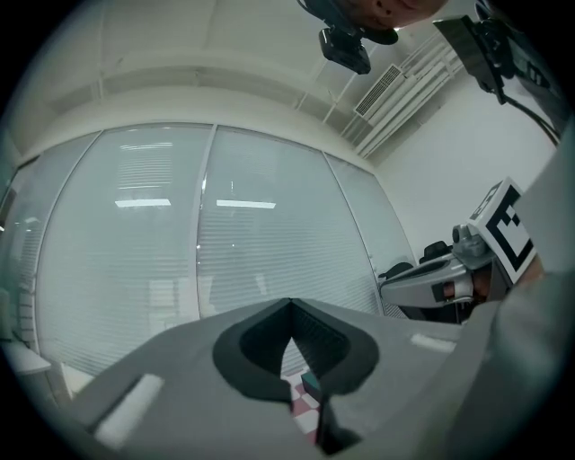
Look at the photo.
the surface at [299, 105] observed depth = 154.7 cm
viewer distance to the surface at [284, 250] = 65.5 cm
the surface at [213, 133] distance to camera = 77.4 cm
nearer of the surface at [197, 229] and the surface at [378, 268] = the surface at [197, 229]
the surface at [305, 268] camera range = 66.2 cm
distance between the surface at [318, 148] and the surface at [284, 250] = 121.8 cm
the surface at [318, 148] depth (from camera) = 130.4 cm
